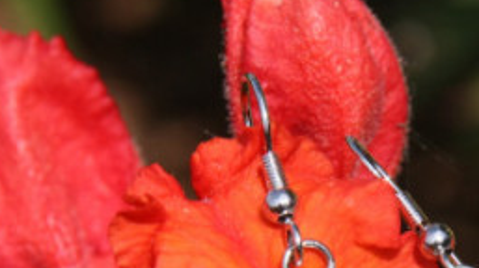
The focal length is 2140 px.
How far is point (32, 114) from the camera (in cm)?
24.1
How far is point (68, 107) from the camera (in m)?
0.242
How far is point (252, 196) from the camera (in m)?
0.202
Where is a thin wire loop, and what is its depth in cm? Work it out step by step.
Location: (273, 168)
Opposite edges: (246, 73), (299, 263)
Apparent span = sqrt((299 - 246)**2 + (263 - 73)**2) = 197 px
True span ~ 1.8 cm
Distance = focal length * true span / apparent span = 2140 * 1.8 / 197 = 19.6 cm
